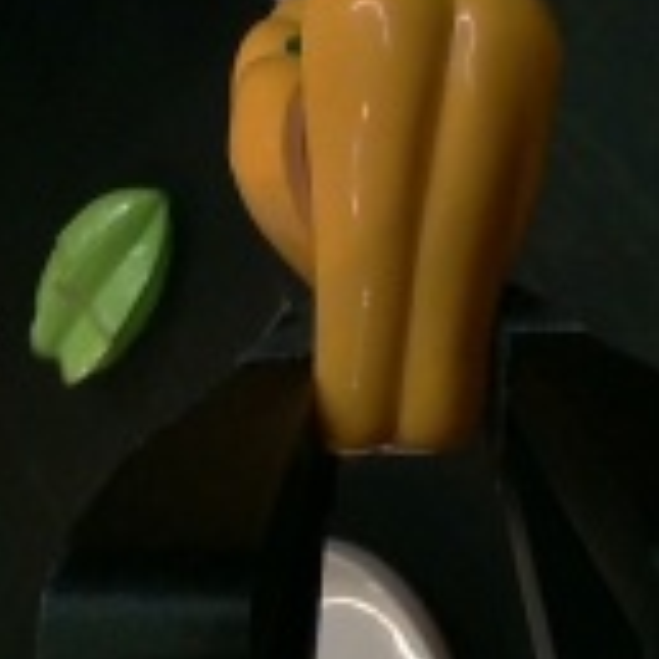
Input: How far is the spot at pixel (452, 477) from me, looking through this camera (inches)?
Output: 12.9 in
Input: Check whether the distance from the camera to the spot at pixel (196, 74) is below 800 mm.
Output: yes
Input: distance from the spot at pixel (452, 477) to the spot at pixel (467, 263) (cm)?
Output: 23.0 cm
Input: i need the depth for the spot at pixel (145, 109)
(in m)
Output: 0.395 m
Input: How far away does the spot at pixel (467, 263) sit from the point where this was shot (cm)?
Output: 10.5 cm
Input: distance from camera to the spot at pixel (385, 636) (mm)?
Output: 303 mm
